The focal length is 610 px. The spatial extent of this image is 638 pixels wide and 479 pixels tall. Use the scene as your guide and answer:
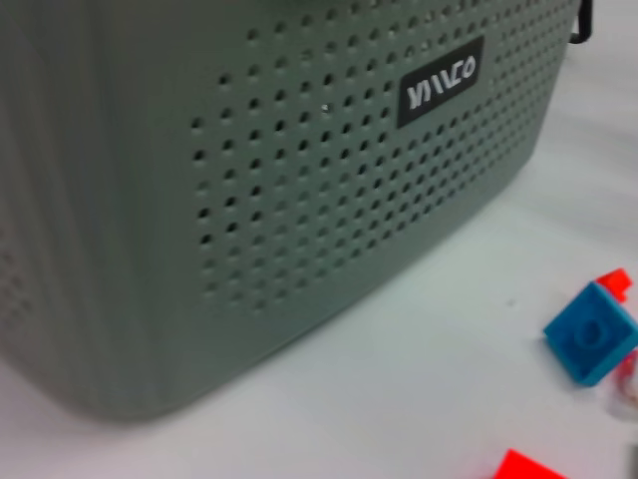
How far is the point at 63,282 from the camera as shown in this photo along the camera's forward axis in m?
0.187

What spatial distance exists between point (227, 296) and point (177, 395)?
4.5 centimetres

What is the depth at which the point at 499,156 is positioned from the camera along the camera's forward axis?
1.105ft

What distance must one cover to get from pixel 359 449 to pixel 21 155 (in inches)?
6.10

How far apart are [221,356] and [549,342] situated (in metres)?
0.147

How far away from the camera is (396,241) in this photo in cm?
28.3

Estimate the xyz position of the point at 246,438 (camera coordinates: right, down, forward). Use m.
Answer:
(-0.025, 0.075, 0.234)

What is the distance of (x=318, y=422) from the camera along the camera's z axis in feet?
0.787

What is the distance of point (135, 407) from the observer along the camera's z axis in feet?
0.738

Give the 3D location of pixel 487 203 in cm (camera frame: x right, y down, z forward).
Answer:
(10.6, -2.5, 36.8)

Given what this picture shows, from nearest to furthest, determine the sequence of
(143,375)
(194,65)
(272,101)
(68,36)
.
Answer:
(68,36)
(194,65)
(272,101)
(143,375)

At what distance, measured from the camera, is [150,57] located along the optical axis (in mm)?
152

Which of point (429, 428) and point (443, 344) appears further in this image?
point (443, 344)

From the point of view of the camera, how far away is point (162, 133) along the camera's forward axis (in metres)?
0.166

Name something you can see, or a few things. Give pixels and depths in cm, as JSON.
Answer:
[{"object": "blue block", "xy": [591, 333], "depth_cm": 25.9}]

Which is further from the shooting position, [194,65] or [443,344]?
[443,344]

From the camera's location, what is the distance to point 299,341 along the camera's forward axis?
10.77 inches

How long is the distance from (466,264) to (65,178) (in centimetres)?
21.9
